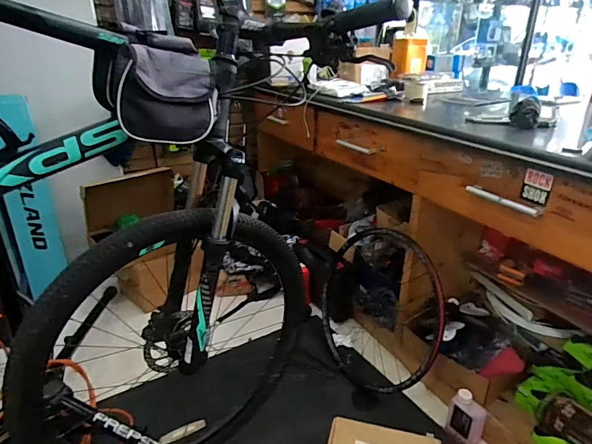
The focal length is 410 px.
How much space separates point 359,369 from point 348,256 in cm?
42.7

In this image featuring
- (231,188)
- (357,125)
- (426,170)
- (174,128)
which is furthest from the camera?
(357,125)

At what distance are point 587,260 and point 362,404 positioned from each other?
752 mm

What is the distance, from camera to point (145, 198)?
2.096 meters

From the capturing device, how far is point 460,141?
3.379 ft

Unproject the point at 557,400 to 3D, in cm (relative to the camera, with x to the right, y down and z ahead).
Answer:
(67.6, 46.1, 105.9)

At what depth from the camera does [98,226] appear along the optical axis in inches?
76.61

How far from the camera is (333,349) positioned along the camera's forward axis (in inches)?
60.05

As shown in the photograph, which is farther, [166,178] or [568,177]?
[166,178]

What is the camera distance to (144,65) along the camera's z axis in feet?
2.025

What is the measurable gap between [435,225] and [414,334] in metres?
0.368

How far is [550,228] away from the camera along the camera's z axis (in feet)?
2.942

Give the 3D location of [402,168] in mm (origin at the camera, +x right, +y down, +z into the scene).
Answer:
(326, -163, 1254)

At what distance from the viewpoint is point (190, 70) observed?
2.187 feet

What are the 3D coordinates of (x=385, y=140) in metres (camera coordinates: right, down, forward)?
(0.285, -0.260, 1.306)

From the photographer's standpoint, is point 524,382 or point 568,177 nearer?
point 568,177

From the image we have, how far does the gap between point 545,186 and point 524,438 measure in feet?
2.266

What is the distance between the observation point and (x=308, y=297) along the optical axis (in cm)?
188.7

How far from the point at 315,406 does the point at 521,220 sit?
739mm

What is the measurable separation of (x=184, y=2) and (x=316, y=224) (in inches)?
48.43

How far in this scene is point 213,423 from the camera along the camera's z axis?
3.543 feet

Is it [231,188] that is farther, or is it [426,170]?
[426,170]

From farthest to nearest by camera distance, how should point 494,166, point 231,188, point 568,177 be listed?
point 494,166 → point 568,177 → point 231,188
